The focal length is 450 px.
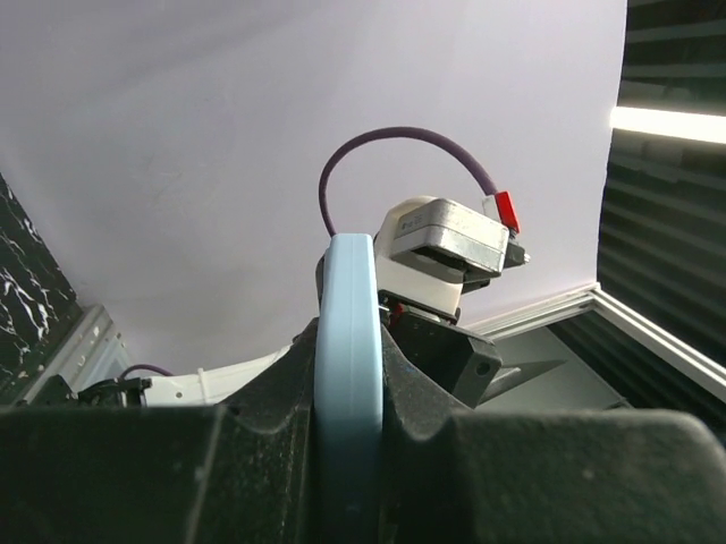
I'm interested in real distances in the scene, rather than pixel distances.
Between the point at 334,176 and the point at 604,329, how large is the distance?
302.2cm

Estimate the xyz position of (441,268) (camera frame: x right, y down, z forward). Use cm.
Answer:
(4.4, -0.4, 22.7)

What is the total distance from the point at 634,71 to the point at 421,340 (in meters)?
2.577

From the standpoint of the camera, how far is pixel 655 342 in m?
0.754

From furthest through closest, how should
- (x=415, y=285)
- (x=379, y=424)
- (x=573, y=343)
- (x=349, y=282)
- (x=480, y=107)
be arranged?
(x=573, y=343), (x=480, y=107), (x=415, y=285), (x=349, y=282), (x=379, y=424)

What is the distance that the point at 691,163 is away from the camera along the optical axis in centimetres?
197.6

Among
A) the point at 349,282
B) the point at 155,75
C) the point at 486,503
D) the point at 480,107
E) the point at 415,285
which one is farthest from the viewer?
the point at 480,107

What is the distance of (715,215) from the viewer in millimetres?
1924

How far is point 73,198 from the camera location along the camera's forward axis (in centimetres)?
67.2

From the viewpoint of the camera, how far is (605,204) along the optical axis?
8.577 feet

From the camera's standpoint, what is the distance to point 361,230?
0.770m

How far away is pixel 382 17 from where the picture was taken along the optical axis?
0.622 m

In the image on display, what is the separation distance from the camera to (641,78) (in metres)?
2.135

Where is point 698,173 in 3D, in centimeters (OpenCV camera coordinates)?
(153.3, -45.4, 195.7)

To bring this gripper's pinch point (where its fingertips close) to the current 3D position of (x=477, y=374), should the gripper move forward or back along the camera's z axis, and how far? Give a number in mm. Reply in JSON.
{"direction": "forward", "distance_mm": 81}

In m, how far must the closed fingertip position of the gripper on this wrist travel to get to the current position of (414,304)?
0.088

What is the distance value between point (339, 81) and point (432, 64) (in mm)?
142

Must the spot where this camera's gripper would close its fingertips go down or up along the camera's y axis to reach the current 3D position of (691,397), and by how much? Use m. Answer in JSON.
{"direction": "down", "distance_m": 0.656}

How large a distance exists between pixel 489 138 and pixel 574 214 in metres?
0.246

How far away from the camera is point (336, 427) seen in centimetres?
7.9

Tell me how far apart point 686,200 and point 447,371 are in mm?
2389

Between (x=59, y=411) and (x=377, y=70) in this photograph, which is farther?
(x=377, y=70)

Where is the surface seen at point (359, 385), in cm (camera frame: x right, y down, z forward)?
(0.1, 2.1, 8.3)

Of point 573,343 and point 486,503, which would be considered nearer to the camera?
point 486,503

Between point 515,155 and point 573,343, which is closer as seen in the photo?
point 515,155

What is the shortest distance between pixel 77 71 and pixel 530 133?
68.8 centimetres

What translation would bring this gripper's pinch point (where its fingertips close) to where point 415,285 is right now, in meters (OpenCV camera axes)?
(0.034, -0.013, 0.084)
